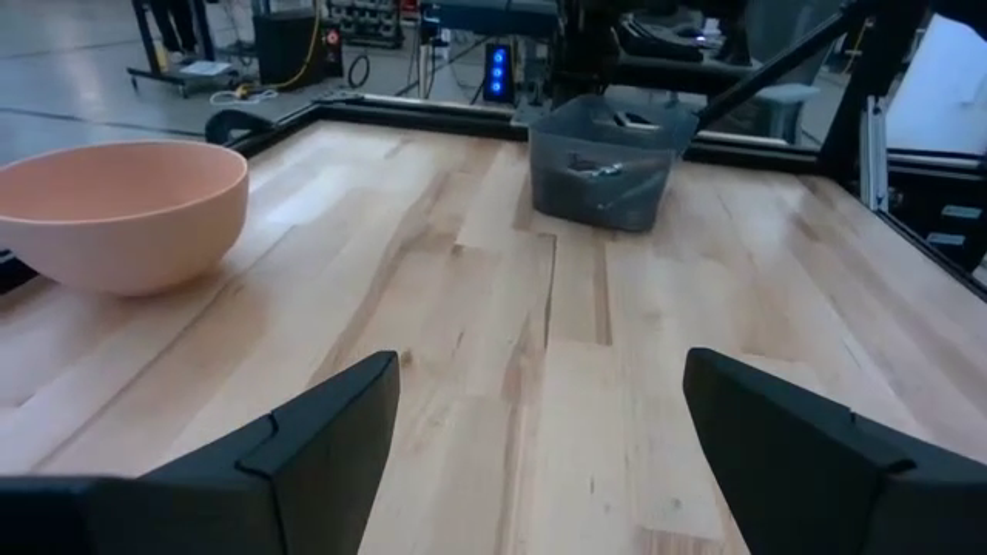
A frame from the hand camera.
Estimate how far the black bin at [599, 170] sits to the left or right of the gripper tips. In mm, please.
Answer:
right 81 millimetres
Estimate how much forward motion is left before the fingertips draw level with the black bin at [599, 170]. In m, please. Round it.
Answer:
approximately 0.37 metres
